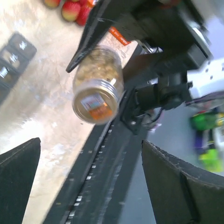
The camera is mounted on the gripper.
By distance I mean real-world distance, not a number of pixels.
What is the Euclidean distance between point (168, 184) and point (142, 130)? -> 403 millimeters
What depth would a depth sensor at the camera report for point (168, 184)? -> 94 millimeters
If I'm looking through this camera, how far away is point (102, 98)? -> 149 millimeters
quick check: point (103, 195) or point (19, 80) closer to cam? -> point (19, 80)
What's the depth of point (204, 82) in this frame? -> 375 millimeters
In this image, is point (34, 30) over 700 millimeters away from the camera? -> no
